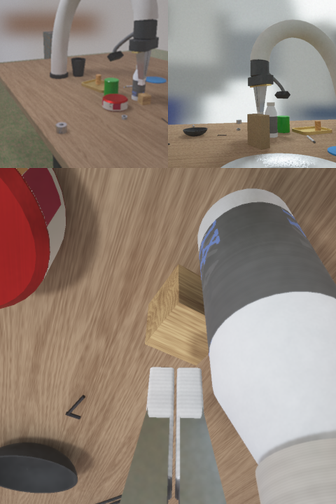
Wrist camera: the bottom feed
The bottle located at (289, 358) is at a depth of 7.3 centimetres.
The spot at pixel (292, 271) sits 9.1 centimetres from the camera.
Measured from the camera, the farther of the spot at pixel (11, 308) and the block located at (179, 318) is the spot at pixel (11, 308).
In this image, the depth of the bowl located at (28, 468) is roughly 34.0 centimetres.
